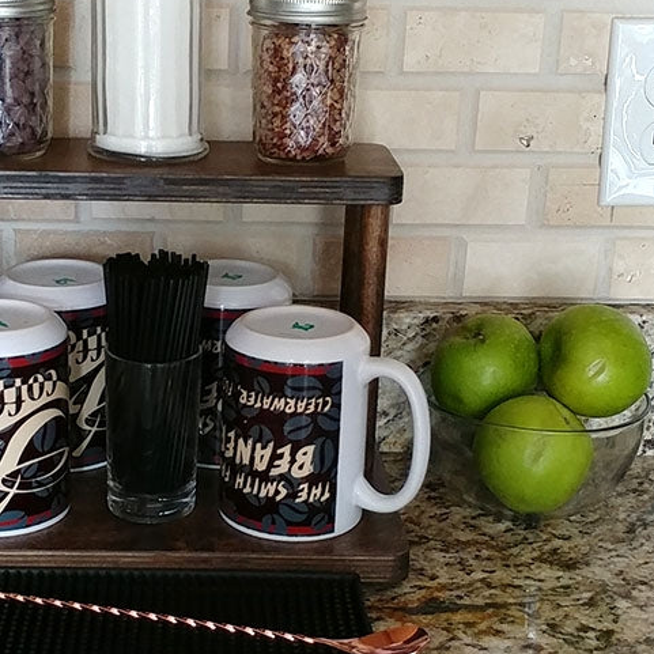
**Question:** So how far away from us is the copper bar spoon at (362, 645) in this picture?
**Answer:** 1.13 m

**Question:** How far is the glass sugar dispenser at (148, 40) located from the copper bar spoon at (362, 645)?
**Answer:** 0.38 m

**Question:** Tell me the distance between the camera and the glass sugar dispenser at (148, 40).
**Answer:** 1.26 m

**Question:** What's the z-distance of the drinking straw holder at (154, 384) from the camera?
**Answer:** 1.22 m

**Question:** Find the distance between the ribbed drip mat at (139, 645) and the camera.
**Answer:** 1.14 m

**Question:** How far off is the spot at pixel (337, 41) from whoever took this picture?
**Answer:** 1.25 m

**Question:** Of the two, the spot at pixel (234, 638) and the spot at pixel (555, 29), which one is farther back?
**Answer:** the spot at pixel (555, 29)

